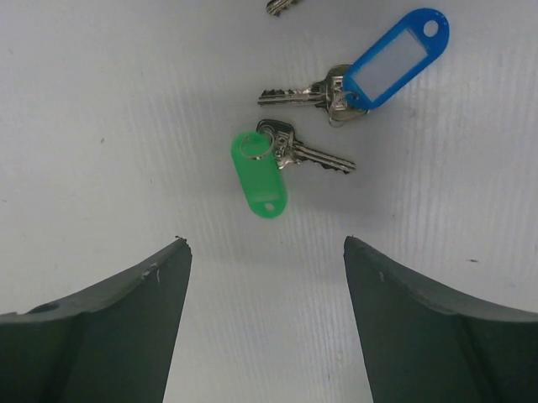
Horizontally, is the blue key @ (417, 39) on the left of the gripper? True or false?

false

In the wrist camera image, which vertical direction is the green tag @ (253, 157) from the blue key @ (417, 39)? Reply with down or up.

down

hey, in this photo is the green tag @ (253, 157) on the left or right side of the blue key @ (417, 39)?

left

